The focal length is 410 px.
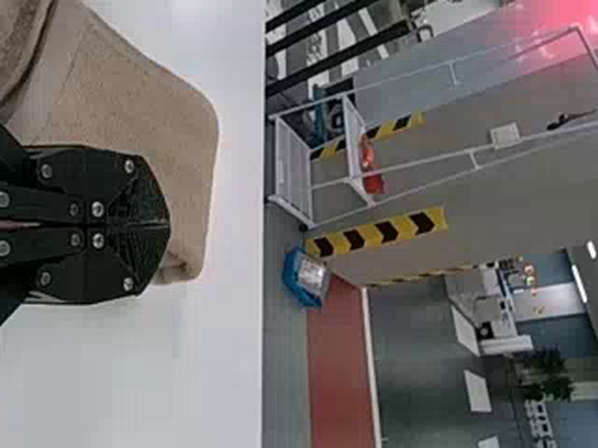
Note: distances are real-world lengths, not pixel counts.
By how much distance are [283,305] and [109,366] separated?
71.60 inches

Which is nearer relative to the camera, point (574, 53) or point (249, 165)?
point (249, 165)

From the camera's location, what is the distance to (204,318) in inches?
14.75

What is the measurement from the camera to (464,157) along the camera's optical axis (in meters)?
2.05

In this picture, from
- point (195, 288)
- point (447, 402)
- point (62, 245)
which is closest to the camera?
point (62, 245)

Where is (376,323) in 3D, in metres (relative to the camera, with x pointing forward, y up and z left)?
(3.274, -0.808, -0.627)

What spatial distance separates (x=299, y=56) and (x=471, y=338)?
20.379 feet

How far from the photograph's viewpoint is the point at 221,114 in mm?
477

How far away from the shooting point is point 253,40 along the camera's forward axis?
593 mm

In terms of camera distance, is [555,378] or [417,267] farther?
[555,378]

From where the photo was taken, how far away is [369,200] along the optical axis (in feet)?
6.88

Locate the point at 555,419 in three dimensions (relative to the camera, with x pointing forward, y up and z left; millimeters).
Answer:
(10998, -5388, -7083)

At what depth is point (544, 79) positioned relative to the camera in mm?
1992

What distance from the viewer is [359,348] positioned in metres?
2.80

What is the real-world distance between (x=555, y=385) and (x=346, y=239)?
1220.2 centimetres

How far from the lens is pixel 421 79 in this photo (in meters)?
2.36

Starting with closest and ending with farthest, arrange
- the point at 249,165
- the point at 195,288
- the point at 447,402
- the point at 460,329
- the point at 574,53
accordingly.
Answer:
the point at 195,288
the point at 249,165
the point at 574,53
the point at 447,402
the point at 460,329

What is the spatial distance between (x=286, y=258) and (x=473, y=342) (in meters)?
6.38

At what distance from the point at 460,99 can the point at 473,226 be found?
70.5 cm

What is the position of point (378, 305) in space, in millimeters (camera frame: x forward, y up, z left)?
(3401, -682, -667)

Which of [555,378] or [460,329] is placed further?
[555,378]

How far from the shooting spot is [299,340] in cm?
214.6

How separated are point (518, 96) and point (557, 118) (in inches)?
9.17
